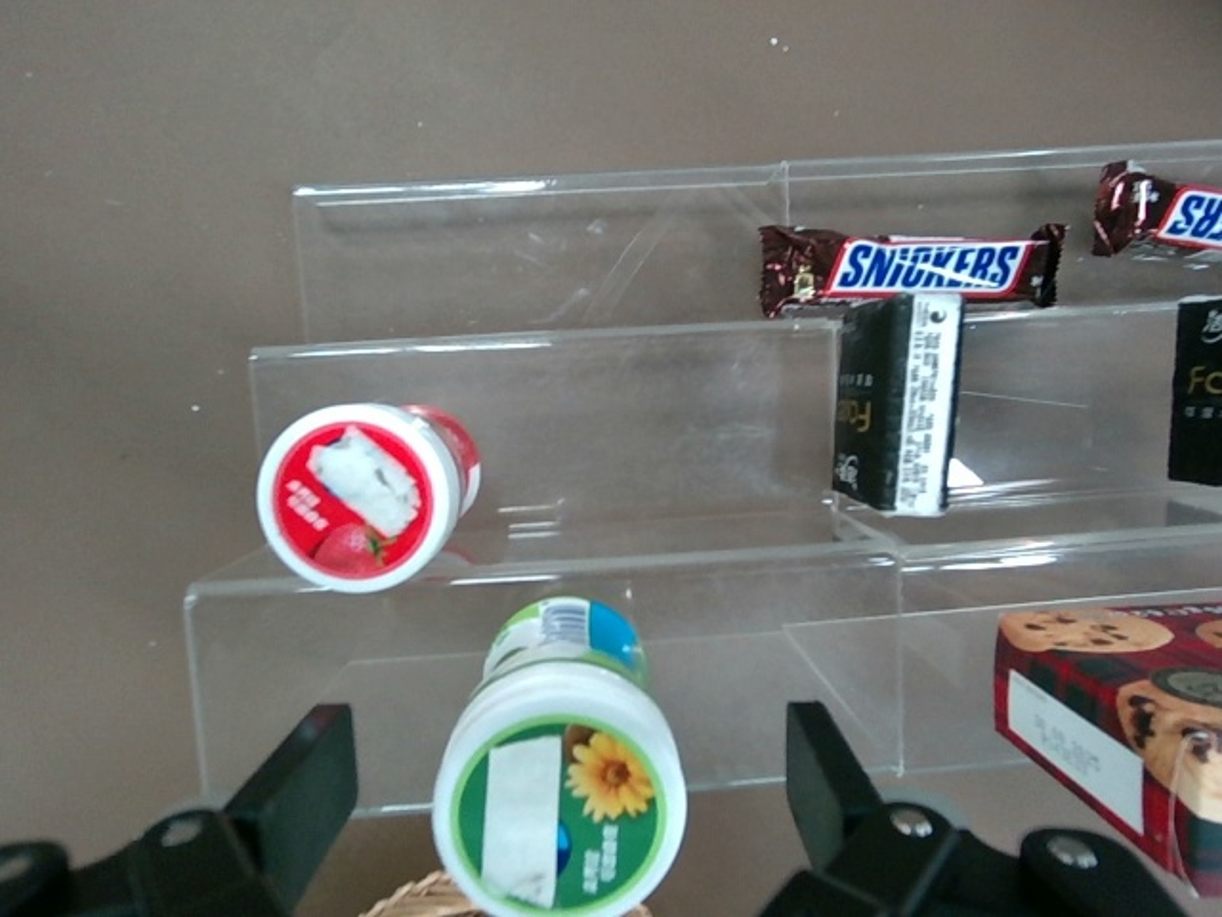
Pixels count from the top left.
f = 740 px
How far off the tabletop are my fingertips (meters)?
0.230 m

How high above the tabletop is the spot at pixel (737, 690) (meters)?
0.141 m

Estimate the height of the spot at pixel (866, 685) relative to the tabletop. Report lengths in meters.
0.142 m

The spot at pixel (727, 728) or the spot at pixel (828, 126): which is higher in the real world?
the spot at pixel (727, 728)

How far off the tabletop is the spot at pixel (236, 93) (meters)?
0.000 m

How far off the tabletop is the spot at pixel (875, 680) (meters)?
0.143 m

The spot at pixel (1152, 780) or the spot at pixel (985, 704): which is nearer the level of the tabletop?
the spot at pixel (985, 704)

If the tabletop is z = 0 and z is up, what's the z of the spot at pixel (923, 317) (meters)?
0.143 m

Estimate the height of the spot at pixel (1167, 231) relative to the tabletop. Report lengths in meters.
0.044 m

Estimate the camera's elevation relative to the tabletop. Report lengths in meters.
0.381 m

